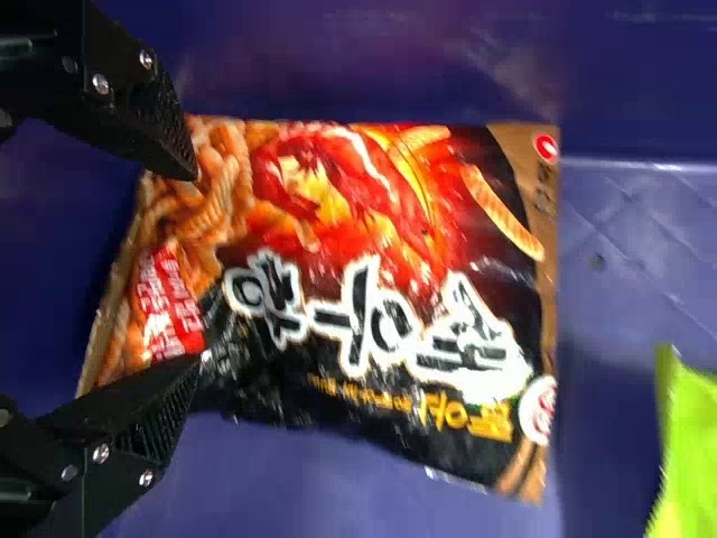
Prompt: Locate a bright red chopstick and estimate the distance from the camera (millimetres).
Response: I can't answer that: there isn't a bright red chopstick in the photo.

Prompt: Is a snack bag visible? (yes/no)
Response: Yes.

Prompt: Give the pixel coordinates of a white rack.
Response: I don't see the white rack anywhere in the frame.

